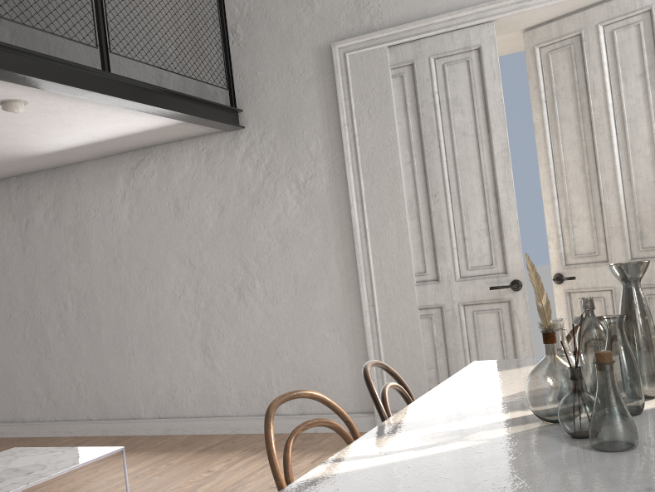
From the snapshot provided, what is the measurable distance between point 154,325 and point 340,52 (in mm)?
2777

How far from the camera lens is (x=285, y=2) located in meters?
5.76

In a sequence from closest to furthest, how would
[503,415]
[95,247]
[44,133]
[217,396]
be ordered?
[503,415] → [44,133] → [217,396] → [95,247]

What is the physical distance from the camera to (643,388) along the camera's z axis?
6.66 feet

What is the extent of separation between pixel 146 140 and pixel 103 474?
2.61 metres

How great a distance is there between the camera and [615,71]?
4.92m

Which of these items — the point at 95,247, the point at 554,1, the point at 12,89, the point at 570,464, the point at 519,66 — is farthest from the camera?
the point at 519,66

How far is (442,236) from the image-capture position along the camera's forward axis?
5.28 metres

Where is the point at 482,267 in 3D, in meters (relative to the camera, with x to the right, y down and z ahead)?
(1.09, 0.15, 5.17)

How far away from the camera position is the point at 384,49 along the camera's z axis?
17.8ft

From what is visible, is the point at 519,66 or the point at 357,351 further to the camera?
the point at 519,66

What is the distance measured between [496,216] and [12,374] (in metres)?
4.86

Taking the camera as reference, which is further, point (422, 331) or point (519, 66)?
point (519, 66)

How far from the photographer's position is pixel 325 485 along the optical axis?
1577 millimetres

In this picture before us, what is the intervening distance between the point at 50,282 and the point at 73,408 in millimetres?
1185

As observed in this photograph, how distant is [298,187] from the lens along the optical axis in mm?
5744

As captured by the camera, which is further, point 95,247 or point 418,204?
point 95,247

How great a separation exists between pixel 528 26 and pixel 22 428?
572cm

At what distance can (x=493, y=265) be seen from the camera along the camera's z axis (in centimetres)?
514

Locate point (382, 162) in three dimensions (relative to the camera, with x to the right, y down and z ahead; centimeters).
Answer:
(40, -62, 544)

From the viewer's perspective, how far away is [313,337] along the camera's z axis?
5713 millimetres

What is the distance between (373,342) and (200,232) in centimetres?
176

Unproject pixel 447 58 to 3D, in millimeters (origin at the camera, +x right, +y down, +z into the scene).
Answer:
(858, -1333, 5262)
